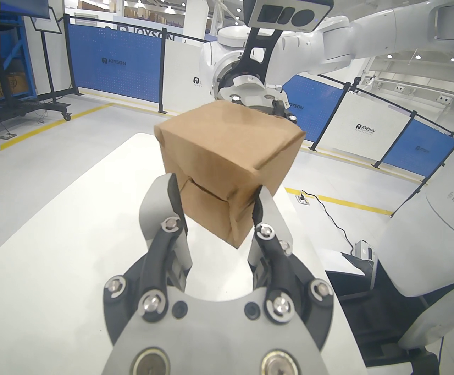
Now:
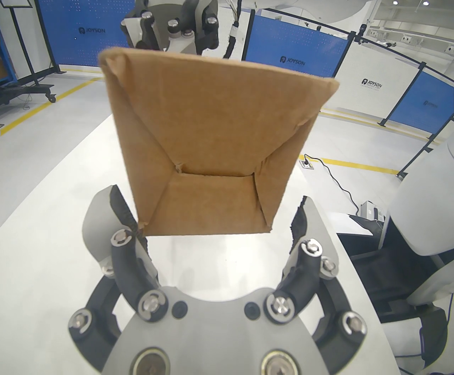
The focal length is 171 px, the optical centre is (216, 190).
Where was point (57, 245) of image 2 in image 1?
[62, 259]
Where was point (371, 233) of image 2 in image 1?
[363, 273]
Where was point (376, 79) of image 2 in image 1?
[369, 125]
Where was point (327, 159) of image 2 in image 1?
[323, 196]
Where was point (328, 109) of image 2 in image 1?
[324, 149]
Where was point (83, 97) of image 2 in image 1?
[97, 119]
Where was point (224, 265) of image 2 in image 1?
[214, 293]
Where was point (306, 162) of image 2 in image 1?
[302, 198]
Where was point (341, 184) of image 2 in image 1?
[336, 221]
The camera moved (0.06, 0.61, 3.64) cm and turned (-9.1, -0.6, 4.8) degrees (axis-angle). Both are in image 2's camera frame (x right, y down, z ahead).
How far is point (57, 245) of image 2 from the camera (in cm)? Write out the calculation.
Match in image 1: (62, 259)
Lens distortion: too large to triangulate
Depth by eye ~ 23.6 cm
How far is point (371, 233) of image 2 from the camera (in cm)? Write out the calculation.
Match in image 1: (363, 273)
Lens distortion: too large to triangulate
Depth by eye ~ 67.1 cm
